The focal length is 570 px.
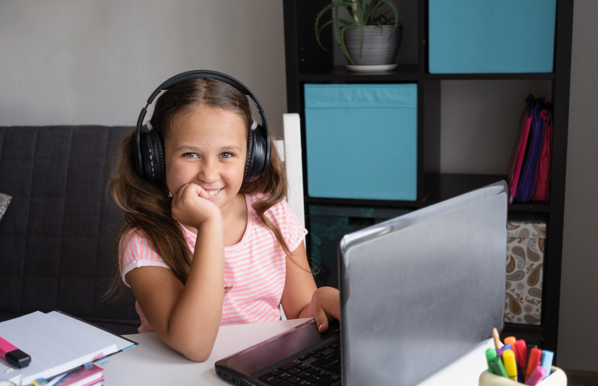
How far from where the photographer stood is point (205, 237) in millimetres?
875

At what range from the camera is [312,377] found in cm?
70

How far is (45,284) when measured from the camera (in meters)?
1.77

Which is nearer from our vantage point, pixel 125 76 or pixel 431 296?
pixel 431 296

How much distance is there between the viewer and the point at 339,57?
2.04 metres

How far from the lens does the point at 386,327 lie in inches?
23.0

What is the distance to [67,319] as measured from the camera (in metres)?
0.77

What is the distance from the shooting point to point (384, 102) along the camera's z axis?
1.67 metres

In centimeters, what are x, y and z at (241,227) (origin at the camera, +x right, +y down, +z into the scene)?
(-12, 7, 115)

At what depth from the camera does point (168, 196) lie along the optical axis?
42.6 inches

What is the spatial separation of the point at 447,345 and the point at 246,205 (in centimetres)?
60

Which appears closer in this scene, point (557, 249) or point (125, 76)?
point (557, 249)

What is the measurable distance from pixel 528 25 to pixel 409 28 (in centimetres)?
48

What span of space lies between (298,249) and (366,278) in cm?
65

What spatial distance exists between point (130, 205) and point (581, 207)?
59.5 inches

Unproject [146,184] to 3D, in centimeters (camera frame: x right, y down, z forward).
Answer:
(-28, -2, 105)

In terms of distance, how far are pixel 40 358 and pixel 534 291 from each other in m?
1.46

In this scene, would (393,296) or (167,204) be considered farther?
(167,204)

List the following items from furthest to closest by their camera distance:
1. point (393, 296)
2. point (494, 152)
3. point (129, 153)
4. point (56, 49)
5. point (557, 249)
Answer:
point (56, 49), point (494, 152), point (557, 249), point (129, 153), point (393, 296)

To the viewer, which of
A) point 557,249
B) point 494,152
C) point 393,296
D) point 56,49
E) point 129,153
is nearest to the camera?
point 393,296

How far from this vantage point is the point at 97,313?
174 cm

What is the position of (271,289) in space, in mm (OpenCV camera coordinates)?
(-56, 194, 1137)

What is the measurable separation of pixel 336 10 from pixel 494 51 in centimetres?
47
